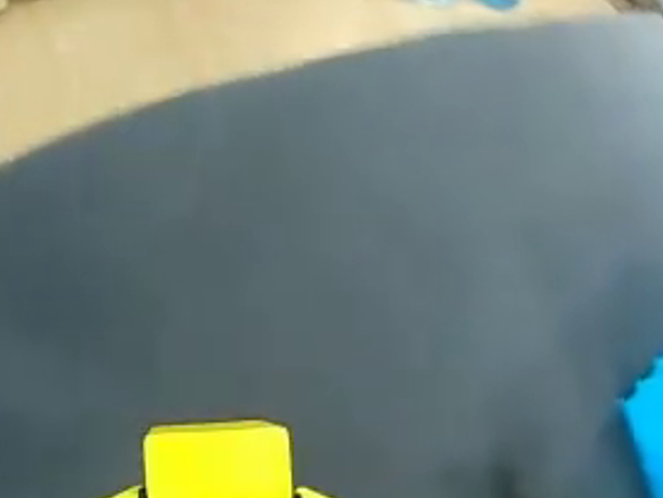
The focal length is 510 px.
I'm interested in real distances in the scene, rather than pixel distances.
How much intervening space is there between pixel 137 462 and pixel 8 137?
1.04 m

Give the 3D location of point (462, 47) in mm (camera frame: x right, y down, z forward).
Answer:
(83, -120, 285)

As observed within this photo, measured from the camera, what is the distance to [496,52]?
0.969ft

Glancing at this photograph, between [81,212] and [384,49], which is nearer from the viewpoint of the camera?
[81,212]

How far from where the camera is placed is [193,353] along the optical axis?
0.18 meters

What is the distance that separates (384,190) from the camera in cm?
22.8

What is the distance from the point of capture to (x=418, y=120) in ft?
0.82

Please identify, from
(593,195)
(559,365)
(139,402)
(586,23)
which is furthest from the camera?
(586,23)

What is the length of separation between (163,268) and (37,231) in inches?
2.09

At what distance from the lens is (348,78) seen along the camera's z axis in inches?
9.70

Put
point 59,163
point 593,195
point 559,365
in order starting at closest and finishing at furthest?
point 59,163 → point 559,365 → point 593,195

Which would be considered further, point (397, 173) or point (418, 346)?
point (397, 173)

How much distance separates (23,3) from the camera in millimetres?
1051

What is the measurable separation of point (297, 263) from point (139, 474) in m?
0.10

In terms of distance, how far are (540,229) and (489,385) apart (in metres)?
0.09

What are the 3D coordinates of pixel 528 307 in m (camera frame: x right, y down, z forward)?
(0.095, 0.025, 0.231)

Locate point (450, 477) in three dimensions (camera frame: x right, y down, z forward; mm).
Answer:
(52, 90, 190)

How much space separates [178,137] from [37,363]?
109 millimetres

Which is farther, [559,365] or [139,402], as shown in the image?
[559,365]

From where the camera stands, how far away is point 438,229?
0.23 meters

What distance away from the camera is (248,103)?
0.22 metres

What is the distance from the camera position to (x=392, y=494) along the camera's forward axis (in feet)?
0.59

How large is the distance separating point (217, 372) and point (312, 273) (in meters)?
0.05
